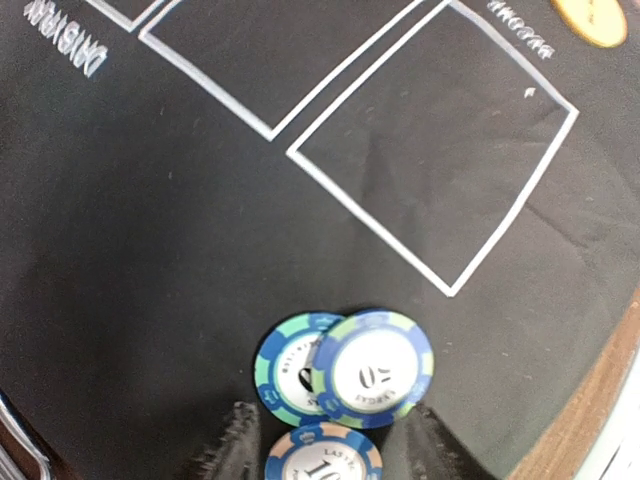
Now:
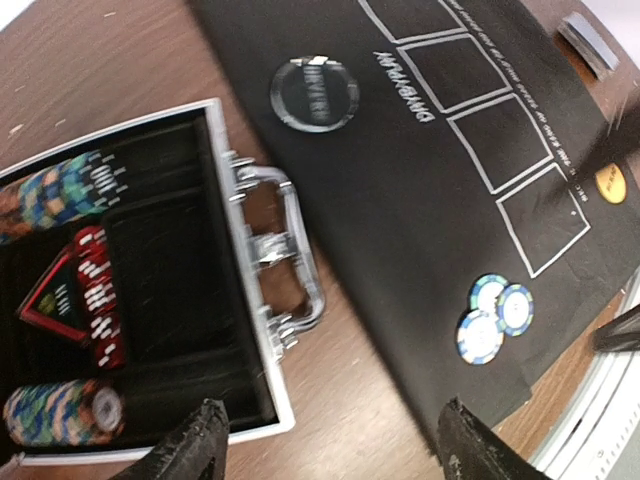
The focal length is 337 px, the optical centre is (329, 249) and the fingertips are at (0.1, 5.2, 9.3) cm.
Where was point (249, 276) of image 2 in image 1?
out of view
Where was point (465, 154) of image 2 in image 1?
[186, 85]
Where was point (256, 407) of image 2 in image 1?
out of view
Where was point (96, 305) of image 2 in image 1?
out of view
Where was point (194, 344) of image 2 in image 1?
out of view
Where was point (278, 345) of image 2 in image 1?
out of view
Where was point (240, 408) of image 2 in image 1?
out of view
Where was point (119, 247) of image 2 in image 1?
out of view
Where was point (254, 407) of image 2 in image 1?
out of view
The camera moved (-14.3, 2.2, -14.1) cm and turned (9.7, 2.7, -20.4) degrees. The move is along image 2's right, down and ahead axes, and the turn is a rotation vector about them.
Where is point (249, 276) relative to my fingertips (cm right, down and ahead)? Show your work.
Same point in image 1: out of view, so can't triangulate
Estimated depth ≈ 18.0 cm
Right of the camera = (x − centre x) × depth ÷ focal length = (249 − 329) × 18.0 ÷ 337 = -4.3 cm
Down from the camera = (y − centre y) × depth ÷ focal length = (276 − 249) × 18.0 ÷ 337 = 1.4 cm
From the fingertips = (right, down, depth) − fingertips = (-4.3, 1.4, 18.0) − (0.1, 5.2, 9.3) = (-4.4, -3.8, 8.7) cm
Between the fingers? no
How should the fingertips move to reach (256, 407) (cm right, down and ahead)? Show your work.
Same point in image 1: out of view, so can't triangulate
Estimated depth ≈ 17.4 cm
Right of the camera ≈ -4.1 cm
Down from the camera ≈ 9.0 cm
From the fingertips = (right, down, depth) − fingertips = (-4.1, 9.0, 17.4) − (0.1, 5.2, 9.3) = (-4.2, 3.8, 8.1) cm
Between the fingers? no
